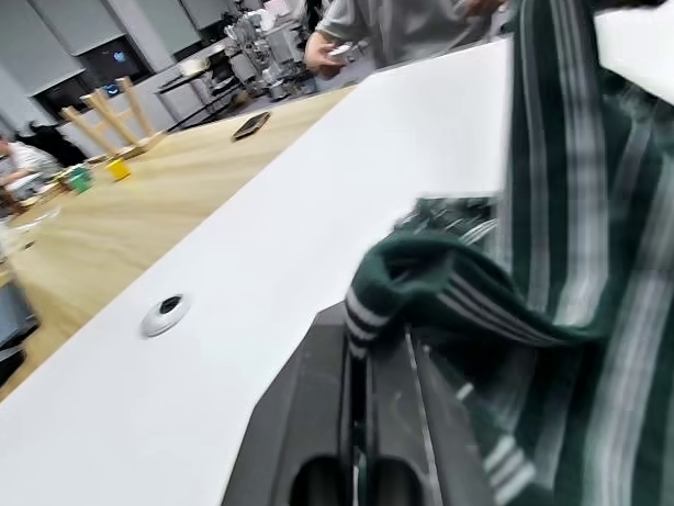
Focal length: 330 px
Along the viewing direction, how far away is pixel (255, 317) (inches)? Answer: 11.2
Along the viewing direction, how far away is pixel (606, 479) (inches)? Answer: 4.5
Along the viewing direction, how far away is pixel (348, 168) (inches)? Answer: 17.0
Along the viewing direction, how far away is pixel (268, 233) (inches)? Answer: 15.0
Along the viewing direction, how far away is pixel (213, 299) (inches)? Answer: 12.8
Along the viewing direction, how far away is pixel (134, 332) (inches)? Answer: 13.2
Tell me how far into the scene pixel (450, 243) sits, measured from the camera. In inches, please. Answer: 3.0
